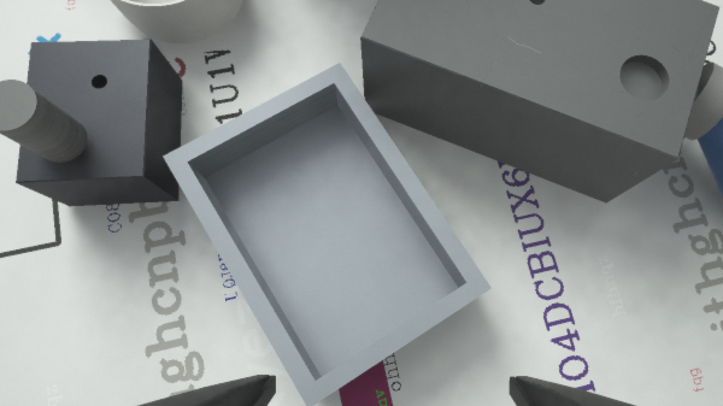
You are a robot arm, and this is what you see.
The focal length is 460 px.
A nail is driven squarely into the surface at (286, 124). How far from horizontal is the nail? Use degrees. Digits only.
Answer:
0
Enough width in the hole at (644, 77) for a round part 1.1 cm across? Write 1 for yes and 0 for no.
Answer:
1
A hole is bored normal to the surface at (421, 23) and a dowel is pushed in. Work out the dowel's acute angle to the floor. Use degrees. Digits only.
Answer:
90
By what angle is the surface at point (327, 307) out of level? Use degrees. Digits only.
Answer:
0
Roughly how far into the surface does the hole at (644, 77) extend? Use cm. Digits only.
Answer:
0.4
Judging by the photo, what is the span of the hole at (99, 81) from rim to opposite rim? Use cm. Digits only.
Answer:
0.6
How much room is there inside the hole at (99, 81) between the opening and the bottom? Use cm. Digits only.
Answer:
0.5
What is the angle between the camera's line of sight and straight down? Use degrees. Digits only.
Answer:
17
